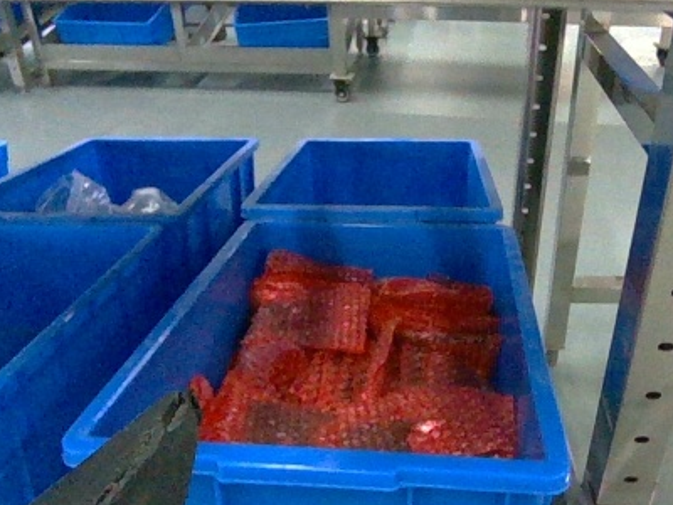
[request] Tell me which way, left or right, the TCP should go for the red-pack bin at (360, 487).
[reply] left
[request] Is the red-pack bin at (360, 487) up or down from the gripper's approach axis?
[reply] down
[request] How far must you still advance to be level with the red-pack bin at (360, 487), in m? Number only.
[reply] 0.230
